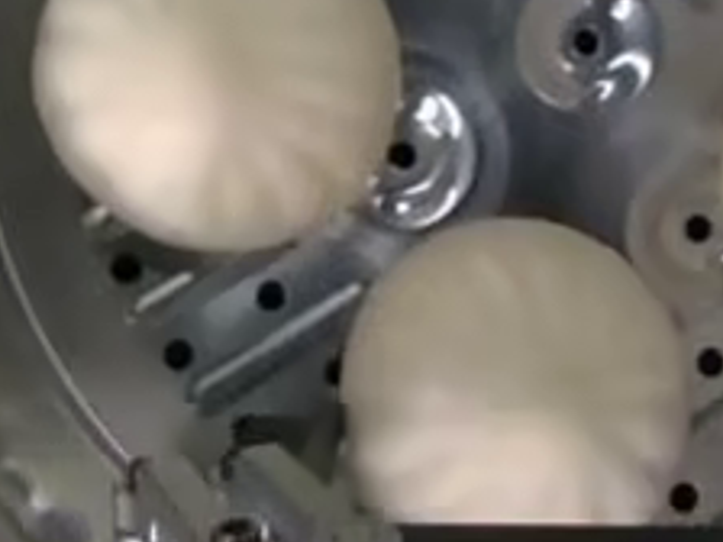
Measured from the camera, the surface at (237,308) is 25 centimetres away.
The depth of the surface at (414,233) is 25 centimetres.
The distance from the camera to the surface at (201,253) is 25 centimetres.
The depth of the surface at (14,359) is 24 centimetres.
Of the surface at (476,517) and the surface at (150,346), the one with the larger depth is the surface at (150,346).
The camera's distance to the surface at (398,491) comes out to 21 centimetres.
From the surface at (201,253) to the surface at (476,517) it is 9 centimetres.
